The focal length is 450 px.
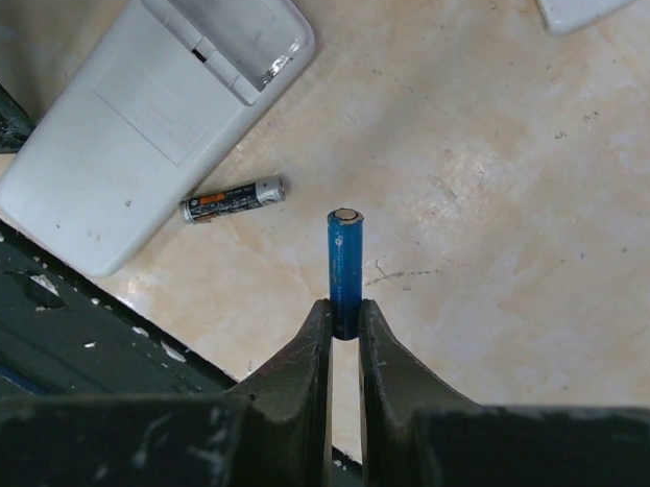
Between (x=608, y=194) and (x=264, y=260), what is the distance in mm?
148

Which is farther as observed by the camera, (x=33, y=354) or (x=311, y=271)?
(x=33, y=354)

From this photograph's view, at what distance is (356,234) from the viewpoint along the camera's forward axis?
0.128m

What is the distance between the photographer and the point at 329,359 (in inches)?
3.72

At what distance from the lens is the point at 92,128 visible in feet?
0.553

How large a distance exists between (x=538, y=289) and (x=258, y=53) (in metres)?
0.153

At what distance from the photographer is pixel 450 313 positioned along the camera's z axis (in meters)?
0.204

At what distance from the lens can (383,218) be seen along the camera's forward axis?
0.189 meters

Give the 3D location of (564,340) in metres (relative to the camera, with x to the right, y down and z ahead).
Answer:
(0.114, 0.046, 0.204)

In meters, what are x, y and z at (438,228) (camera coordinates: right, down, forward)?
(0.049, -0.006, 0.189)

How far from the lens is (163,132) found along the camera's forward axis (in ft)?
0.546

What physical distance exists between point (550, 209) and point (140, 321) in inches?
7.51

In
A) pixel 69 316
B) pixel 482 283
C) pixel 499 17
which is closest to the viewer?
pixel 499 17

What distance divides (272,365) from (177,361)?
0.147m

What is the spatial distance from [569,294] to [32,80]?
0.238 metres

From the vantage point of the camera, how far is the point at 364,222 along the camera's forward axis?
191 mm

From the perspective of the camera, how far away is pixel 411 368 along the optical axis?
3.51 inches

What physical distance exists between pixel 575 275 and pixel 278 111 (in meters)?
0.146

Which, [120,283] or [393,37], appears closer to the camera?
[393,37]

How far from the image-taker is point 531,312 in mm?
200

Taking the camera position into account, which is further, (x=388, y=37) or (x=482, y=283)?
(x=482, y=283)

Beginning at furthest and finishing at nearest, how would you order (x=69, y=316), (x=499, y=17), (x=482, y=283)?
(x=69, y=316), (x=482, y=283), (x=499, y=17)

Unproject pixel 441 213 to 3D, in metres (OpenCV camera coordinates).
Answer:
(0.049, -0.013, 0.186)
